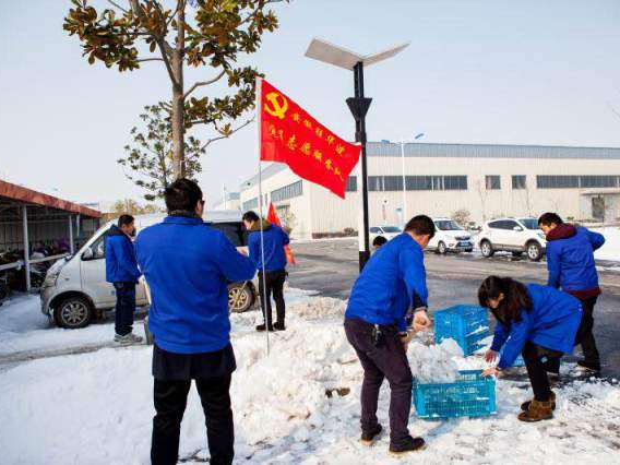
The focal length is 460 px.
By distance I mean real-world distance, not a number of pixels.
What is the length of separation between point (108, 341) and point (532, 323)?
669 centimetres

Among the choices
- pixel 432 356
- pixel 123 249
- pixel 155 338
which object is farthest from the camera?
pixel 123 249

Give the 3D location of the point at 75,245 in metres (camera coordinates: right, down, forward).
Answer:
(-12.97, 0.70, 25.80)

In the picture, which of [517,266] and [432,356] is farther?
[517,266]

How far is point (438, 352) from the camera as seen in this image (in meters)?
5.39

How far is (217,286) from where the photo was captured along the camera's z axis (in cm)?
291

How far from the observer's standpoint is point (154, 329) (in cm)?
292

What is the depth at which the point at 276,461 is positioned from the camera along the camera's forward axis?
3.56 metres

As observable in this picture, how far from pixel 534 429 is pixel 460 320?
2.33 meters

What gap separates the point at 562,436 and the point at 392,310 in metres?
1.77

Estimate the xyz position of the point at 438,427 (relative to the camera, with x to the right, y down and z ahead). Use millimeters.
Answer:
(1119, 1697, 3951)

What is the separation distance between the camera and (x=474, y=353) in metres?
6.07

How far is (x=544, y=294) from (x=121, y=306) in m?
6.07

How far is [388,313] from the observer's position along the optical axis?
11.2ft

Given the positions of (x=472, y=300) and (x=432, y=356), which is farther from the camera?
(x=472, y=300)

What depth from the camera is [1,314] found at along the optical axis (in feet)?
33.8

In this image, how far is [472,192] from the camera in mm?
56236

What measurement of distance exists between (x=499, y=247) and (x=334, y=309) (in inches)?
575

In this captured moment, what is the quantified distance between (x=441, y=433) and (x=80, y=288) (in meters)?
7.54

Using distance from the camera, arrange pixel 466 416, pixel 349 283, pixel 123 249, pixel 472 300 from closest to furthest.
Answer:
pixel 466 416
pixel 123 249
pixel 472 300
pixel 349 283

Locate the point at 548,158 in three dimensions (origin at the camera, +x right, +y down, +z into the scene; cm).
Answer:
(3142, -970, 5926)

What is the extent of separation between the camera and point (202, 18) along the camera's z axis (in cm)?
661

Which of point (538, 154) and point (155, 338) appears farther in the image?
point (538, 154)
